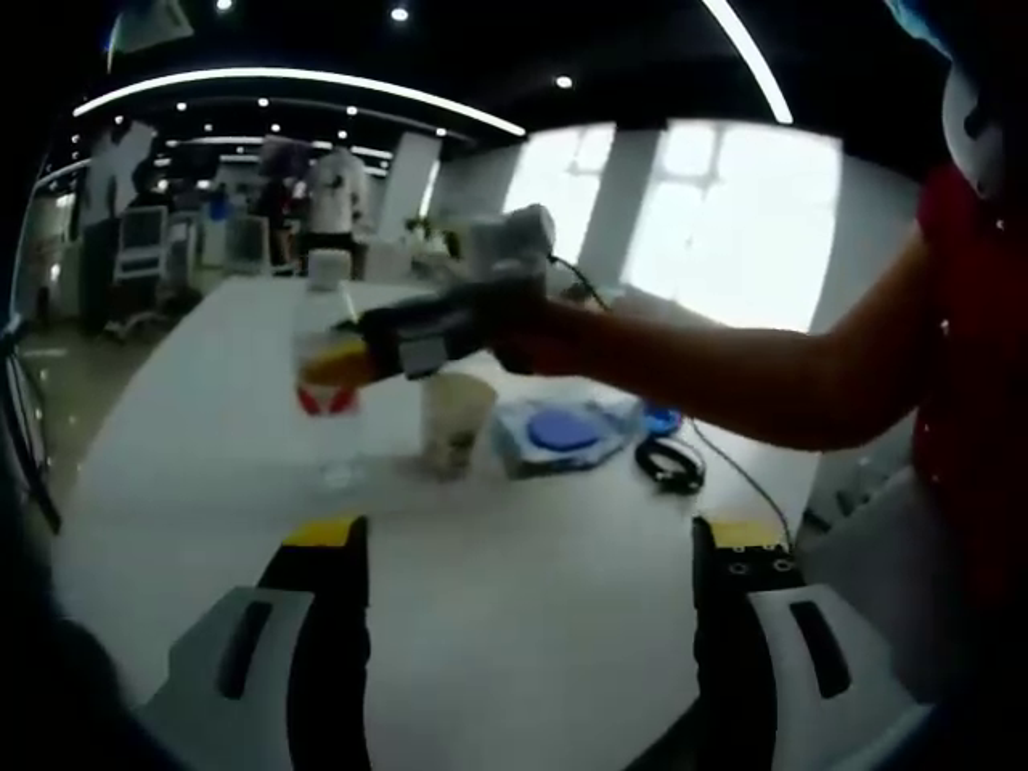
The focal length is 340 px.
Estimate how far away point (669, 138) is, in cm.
243.6
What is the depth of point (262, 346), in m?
0.410
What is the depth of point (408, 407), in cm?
39.6
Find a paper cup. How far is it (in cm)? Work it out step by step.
Location: (458, 400)
Endpoints: (423, 425), (484, 425)
Size in pixels = 484 - 423 = 61 px
Actual size: about 5.4 cm
Distance from the camera = focal length * actual size / size in pixels = 340 * 5.4 / 61 = 30.1 cm
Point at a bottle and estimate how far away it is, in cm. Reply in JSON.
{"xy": [330, 408], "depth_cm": 21.2}
